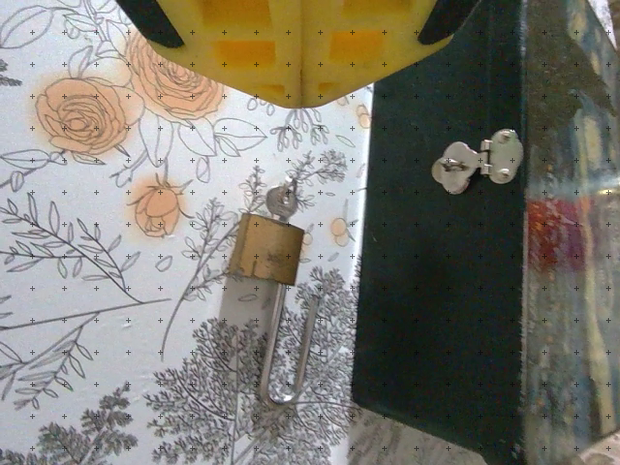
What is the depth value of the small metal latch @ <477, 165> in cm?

Around 15.2 centimetres.

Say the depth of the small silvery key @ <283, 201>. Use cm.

Looks like 17.8 centimetres.

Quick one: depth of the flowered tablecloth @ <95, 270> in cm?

The flowered tablecloth @ <95, 270> sits about 12.7 centimetres away.

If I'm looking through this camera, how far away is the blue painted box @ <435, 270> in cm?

About 16.4 centimetres from the camera.

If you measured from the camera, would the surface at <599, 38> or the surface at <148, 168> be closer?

The surface at <148, 168> sits closer.

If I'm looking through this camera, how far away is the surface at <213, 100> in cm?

About 15.9 centimetres.

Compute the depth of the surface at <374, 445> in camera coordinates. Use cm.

About 20.8 centimetres from the camera.

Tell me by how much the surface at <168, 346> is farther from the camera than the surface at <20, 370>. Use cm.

2.8 centimetres more distance.

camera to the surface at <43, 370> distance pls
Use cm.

Roughly 11.7 centimetres from the viewpoint.

